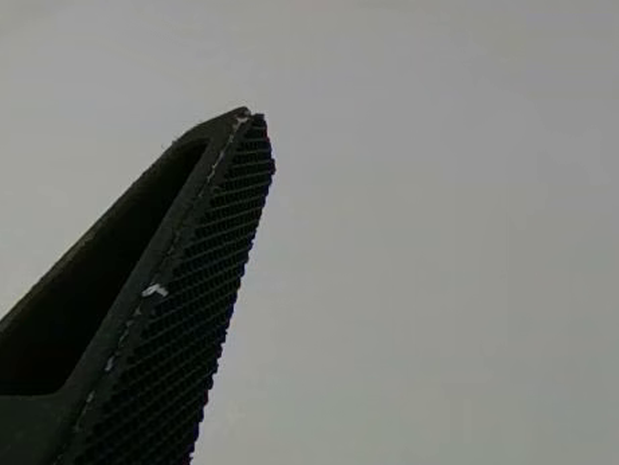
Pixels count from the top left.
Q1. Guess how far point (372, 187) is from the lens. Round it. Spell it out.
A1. Thirty-three centimetres

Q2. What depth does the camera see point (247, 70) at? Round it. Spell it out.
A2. Forty centimetres

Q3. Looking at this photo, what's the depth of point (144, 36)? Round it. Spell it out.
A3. Forty-four centimetres

